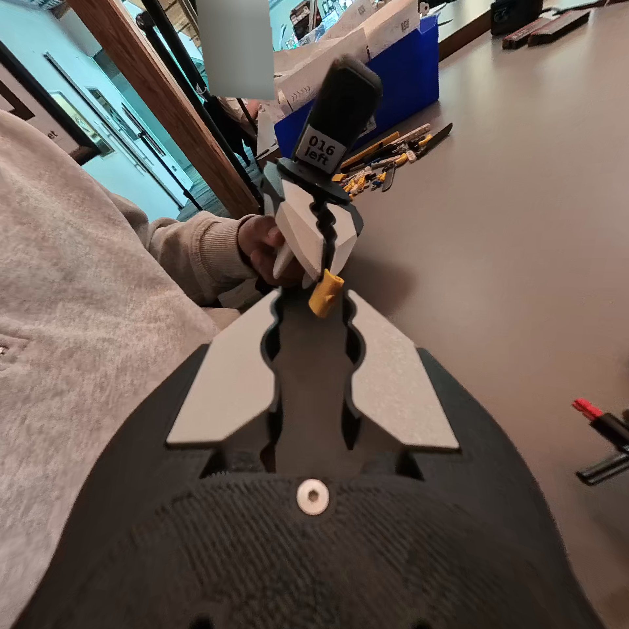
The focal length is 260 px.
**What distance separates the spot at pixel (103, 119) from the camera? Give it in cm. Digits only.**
397.3

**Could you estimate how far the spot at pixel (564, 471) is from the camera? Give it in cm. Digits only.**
11.4

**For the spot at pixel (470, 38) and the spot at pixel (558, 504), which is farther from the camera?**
spot at pixel (470, 38)

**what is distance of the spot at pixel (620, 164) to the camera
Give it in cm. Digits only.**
19.9

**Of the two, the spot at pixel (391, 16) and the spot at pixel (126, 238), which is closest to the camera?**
spot at pixel (126, 238)

